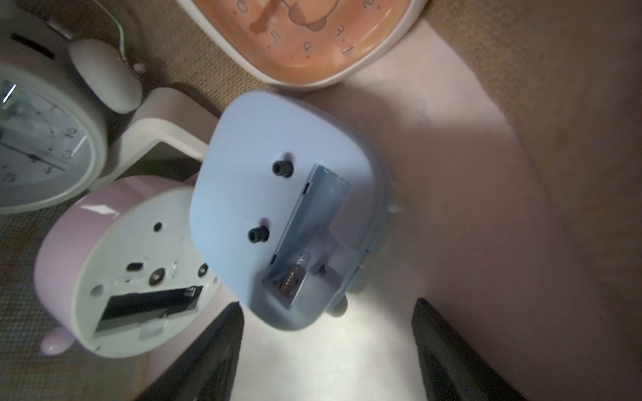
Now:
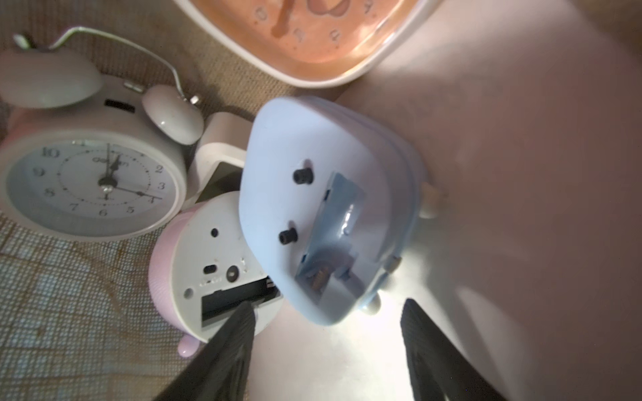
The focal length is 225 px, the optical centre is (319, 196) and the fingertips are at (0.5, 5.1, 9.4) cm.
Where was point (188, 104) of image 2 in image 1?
[129, 69]
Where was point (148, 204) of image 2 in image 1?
[40, 174]
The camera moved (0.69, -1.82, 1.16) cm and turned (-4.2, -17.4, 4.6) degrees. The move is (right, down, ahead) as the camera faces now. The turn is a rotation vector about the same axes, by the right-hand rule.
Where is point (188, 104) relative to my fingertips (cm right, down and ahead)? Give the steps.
In image 1: (129, 69)
Lens distortion: small, but non-square pixels can throw off triangulation
Depth: about 12.9 cm
Right of the camera: about -7.6 cm
Down from the camera: about -4.9 cm
From the fingertips = (right, down, depth) - fingertips = (-7.6, -4.9, 12.9) - (0.5, 5.1, 9.4) = (-8.1, -10.0, 3.5) cm
If I closed now, would that point be between the fingertips? no
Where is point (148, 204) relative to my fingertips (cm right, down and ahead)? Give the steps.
In image 1: (40, 174)
Lens distortion: small, but non-square pixels can throw off triangulation
Depth: about 14.0 cm
Right of the camera = (x - centre x) * depth / focal length = (148 - 319) * 14.0 / 225 = -10.6 cm
Down from the camera = (y - centre y) * depth / focal length = (204 - 196) * 14.0 / 225 = 0.5 cm
From the fingertips = (right, down, depth) - fingertips = (-10.6, 0.5, 14.0) - (0.5, 5.1, 9.4) = (-11.1, -4.6, 4.6) cm
If I closed now, would that point be between the fingertips? no
